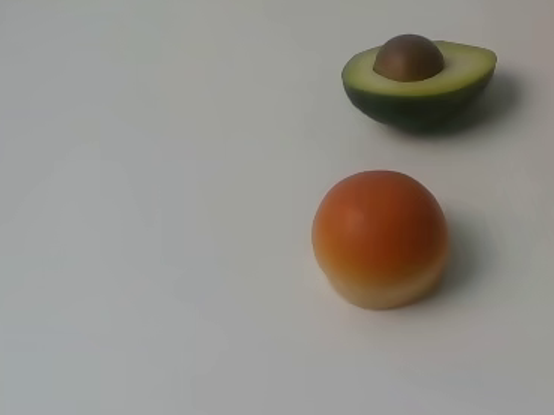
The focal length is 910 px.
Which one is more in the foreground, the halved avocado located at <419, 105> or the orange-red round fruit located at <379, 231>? orange-red round fruit
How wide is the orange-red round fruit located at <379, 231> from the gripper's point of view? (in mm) 65
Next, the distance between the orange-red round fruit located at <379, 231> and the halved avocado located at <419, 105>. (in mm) 102
